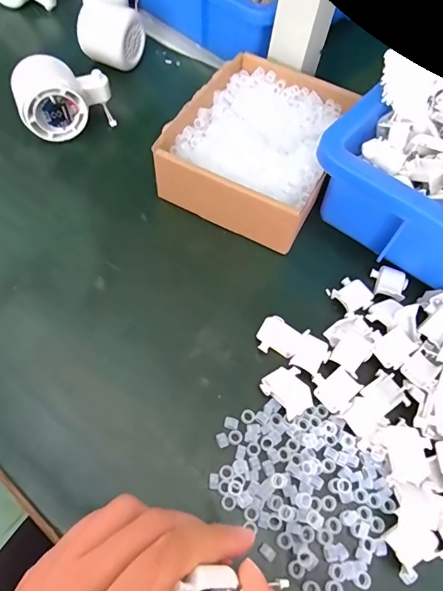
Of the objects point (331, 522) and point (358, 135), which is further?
point (358, 135)

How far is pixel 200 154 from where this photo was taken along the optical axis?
0.356 m

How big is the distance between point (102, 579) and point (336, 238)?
0.298 m

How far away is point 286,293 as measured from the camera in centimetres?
33.3

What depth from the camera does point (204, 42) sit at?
471mm

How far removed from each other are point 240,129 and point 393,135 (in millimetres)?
132

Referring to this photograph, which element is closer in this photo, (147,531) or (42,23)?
(147,531)

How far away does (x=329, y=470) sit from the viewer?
10.40 inches

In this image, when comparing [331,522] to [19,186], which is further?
[19,186]

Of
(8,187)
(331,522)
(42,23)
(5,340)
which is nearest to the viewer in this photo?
(331,522)

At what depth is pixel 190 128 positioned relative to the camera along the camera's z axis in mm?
365

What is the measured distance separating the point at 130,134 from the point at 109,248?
0.158 meters

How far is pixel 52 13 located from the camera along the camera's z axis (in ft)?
1.709

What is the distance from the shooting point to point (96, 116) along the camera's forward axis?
1.352ft

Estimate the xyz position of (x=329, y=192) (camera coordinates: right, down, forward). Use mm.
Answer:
(89, -85, 340)

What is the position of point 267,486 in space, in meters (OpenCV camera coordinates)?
(0.029, 0.118, 0.255)

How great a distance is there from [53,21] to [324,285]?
49.0 centimetres

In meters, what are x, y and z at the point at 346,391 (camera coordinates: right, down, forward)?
(0.087, 0.067, 0.286)

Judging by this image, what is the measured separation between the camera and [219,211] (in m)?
0.355

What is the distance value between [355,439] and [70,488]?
0.181 metres

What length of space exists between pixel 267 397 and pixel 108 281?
150 mm

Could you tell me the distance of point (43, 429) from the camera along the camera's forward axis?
25.9 centimetres

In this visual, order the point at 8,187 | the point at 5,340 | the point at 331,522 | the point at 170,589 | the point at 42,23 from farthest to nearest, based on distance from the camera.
the point at 42,23 > the point at 8,187 > the point at 5,340 > the point at 331,522 > the point at 170,589
